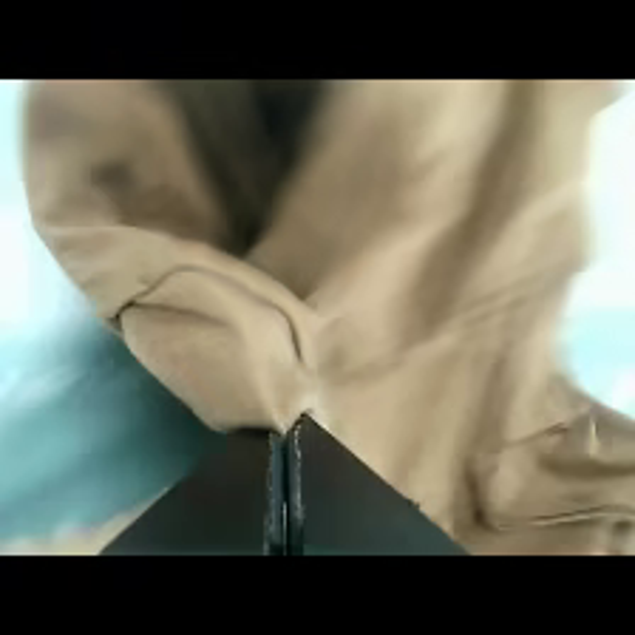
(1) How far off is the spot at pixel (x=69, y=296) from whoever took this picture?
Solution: 243 millimetres
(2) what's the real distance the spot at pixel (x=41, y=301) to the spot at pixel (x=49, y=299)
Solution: 3 millimetres
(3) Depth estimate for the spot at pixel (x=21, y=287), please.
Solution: 231 millimetres
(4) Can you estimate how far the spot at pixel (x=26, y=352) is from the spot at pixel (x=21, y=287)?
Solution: 24 millimetres
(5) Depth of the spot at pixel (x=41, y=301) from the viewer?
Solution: 236 millimetres
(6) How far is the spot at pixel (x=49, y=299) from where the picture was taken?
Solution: 238 millimetres
